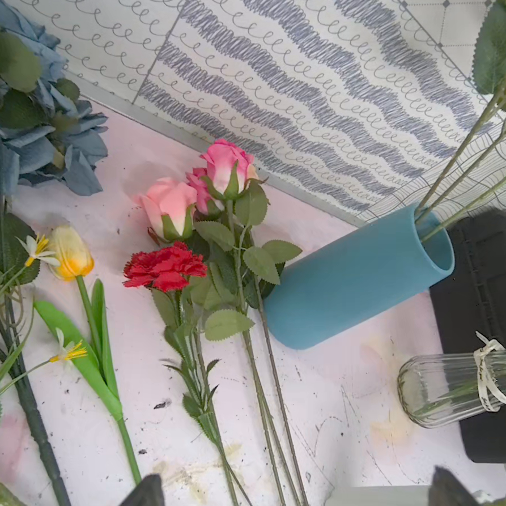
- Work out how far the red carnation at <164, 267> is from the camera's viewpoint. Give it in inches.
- 13.2 inches
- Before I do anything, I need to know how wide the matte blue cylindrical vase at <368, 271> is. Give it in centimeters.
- 8.1 centimeters
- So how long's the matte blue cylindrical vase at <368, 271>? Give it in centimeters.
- 21.4 centimeters
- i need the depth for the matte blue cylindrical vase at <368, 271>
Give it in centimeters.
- 36.3 centimeters
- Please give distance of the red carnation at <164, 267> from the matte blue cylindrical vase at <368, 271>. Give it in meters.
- 0.186 meters
